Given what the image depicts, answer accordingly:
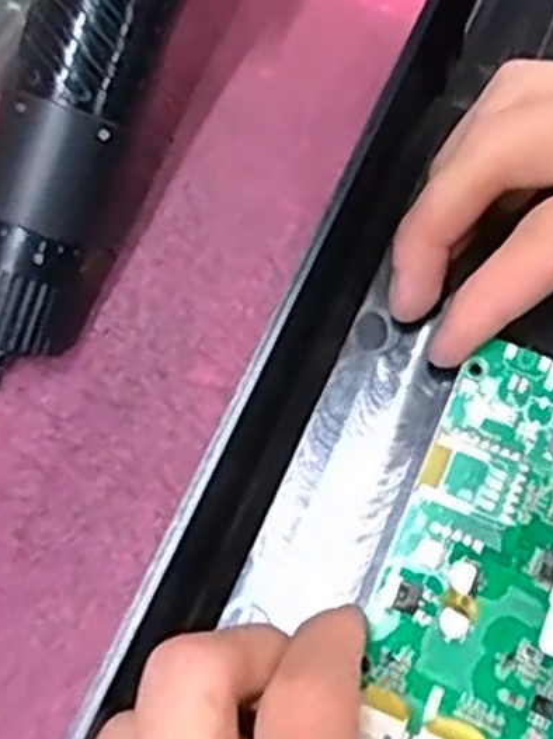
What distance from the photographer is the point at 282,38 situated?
0.924ft

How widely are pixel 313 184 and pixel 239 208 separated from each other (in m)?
0.023

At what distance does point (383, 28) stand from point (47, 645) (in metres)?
0.194

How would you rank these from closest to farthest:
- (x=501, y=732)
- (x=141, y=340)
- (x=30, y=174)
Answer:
(x=501, y=732) < (x=30, y=174) < (x=141, y=340)

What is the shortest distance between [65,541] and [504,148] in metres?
0.144

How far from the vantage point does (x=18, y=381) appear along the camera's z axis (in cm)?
25.8

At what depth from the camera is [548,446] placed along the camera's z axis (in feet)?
0.722

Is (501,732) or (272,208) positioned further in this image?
(272,208)

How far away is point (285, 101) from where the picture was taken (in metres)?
0.277

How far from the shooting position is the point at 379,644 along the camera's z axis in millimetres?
214

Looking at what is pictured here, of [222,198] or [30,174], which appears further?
[222,198]

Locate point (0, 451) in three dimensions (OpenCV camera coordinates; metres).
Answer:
(-0.071, 0.020, 0.254)

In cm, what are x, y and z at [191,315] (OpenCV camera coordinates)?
(-2.3, -1.5, 26.0)

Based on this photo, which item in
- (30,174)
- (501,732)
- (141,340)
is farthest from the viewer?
(141,340)

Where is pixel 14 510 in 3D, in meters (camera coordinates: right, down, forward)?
(-0.065, 0.034, 0.248)

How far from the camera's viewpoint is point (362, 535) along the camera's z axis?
9.06 inches

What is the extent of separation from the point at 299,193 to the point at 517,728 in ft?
0.484

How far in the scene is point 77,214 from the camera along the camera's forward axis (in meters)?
0.237

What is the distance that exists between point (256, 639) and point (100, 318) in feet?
0.343

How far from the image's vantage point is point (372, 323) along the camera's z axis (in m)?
0.245

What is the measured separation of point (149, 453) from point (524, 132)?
123mm

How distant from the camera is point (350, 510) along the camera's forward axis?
233mm

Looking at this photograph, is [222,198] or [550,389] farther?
[222,198]
